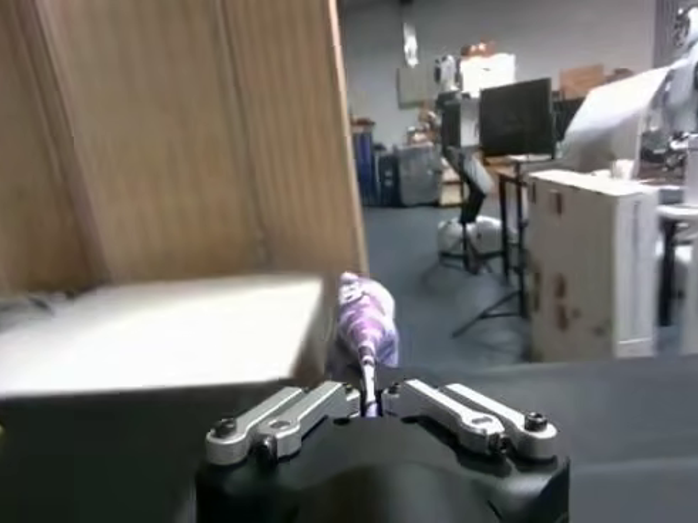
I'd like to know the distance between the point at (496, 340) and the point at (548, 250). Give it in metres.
~0.81m
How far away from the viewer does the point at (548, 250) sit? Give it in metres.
~1.77m
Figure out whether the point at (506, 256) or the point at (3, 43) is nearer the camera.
the point at (3, 43)
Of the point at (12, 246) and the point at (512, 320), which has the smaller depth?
the point at (12, 246)
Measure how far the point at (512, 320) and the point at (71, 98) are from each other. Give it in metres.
~2.31m
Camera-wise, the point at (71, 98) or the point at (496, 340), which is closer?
the point at (71, 98)
